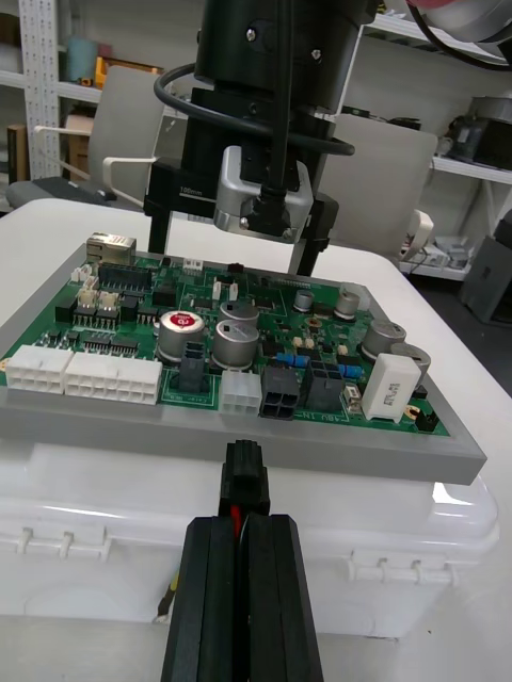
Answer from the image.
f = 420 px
> Report the depth value at the black socket at column 280, row 400. Reply in plain English.
The depth is 14.8 centimetres.
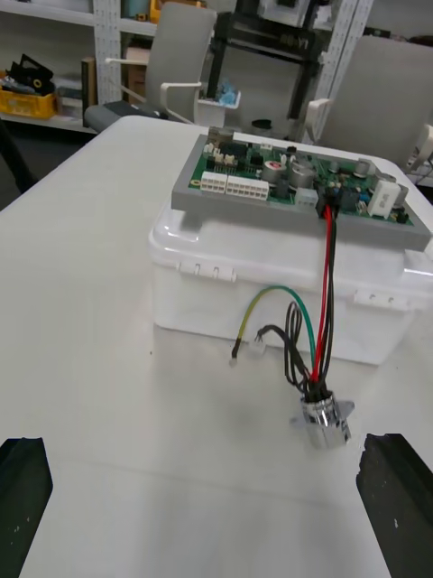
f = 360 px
> Report the depth value at the socket at column 323, row 420. Reply in plain English.
The depth is 22.3 centimetres.
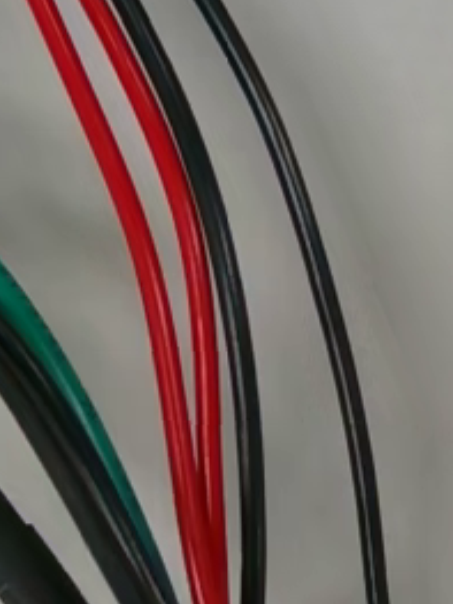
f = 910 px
> Report the depth value at the spot at pixel column 208, row 136. Reply in plain English.
The depth is 10.3 centimetres.
